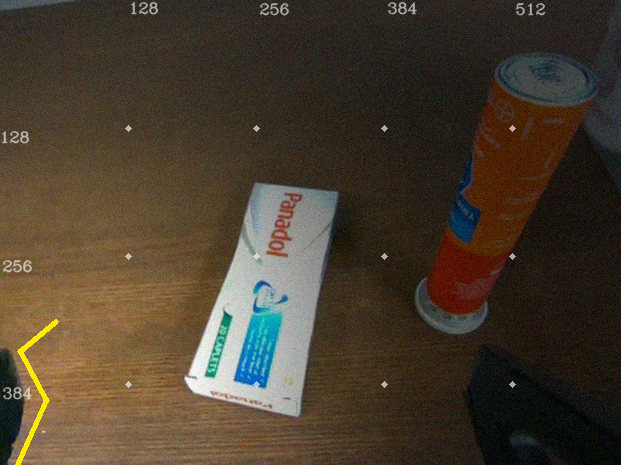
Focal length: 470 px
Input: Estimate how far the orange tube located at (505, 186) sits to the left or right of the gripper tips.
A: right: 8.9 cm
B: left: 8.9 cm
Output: A
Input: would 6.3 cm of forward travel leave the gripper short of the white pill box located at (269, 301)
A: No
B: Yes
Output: B
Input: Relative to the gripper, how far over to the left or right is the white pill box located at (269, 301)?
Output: Right: 1.1 cm.
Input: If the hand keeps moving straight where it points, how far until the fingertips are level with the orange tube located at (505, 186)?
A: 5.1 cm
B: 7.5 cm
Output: B
